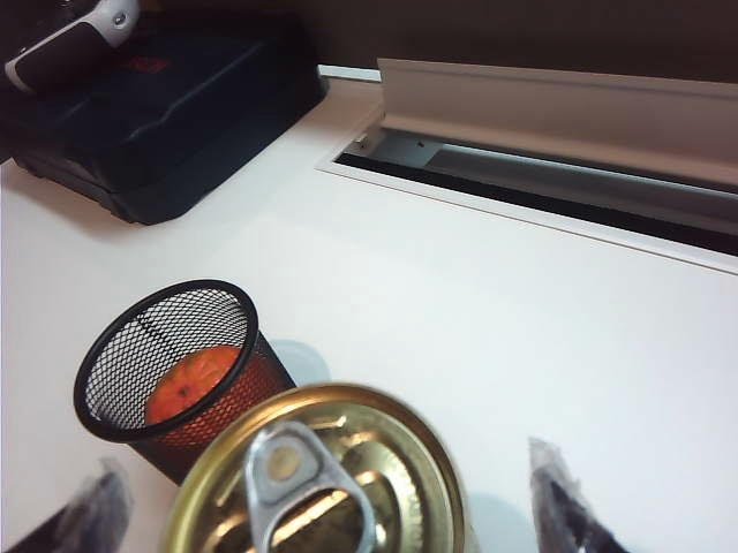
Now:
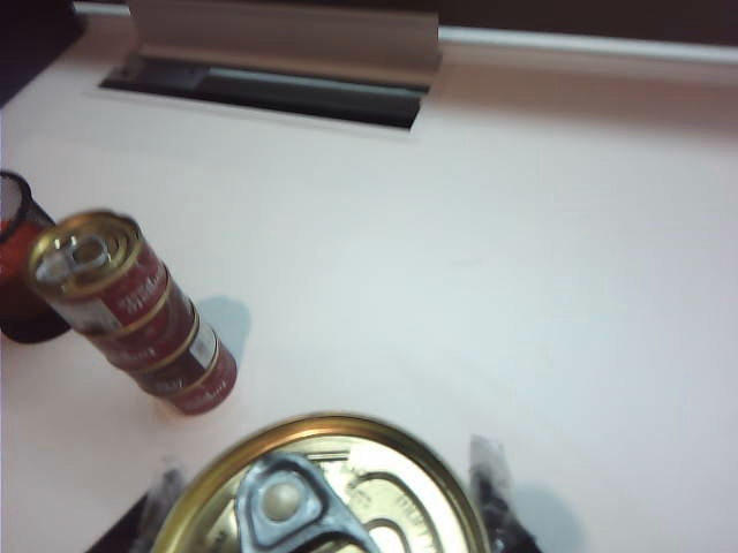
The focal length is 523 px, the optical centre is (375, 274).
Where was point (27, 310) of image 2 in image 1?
hidden
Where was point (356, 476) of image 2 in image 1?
moved
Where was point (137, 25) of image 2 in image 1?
[384, 92]
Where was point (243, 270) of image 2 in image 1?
[519, 474]
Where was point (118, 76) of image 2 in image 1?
[355, 150]
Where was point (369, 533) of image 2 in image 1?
moved
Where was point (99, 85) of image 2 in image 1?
[334, 160]
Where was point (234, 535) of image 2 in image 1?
moved
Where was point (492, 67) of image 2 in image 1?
out of view
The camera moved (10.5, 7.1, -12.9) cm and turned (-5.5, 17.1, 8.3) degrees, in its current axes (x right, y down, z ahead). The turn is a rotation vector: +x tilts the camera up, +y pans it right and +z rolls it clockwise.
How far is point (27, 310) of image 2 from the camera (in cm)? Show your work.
Same point in image 1: hidden, so can't triangulate
Depth ≈ 37.6 cm
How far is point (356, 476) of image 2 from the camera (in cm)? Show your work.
Same point in image 1: it moved, so can't triangulate
Depth ≈ 8.9 cm
